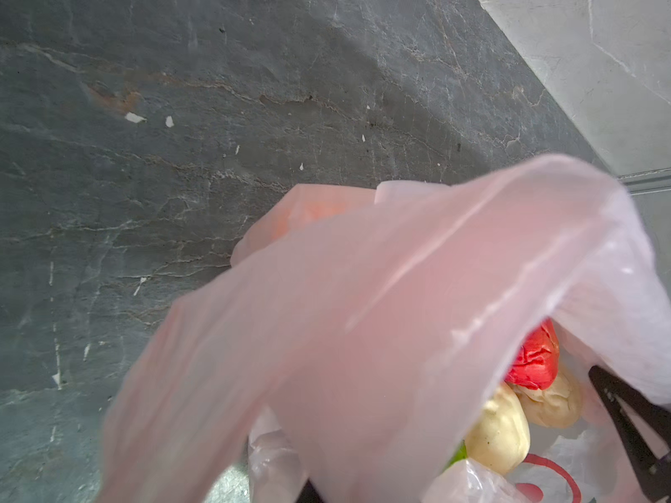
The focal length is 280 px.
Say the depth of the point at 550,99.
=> Roughly 386 millimeters from the viewpoint.
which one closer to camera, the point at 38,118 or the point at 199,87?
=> The point at 38,118 is closest.
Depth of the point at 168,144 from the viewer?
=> I'd estimate 150 millimeters.
